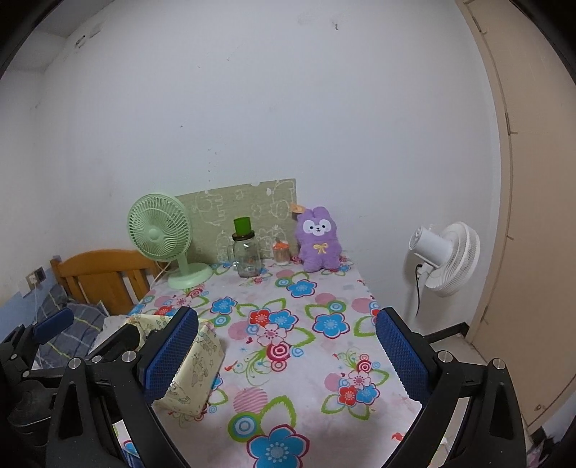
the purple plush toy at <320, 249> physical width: 12 centimeters
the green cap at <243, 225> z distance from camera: 67 centimeters
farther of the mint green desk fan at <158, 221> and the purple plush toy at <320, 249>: The purple plush toy
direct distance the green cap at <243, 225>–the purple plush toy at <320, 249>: 25 centimeters
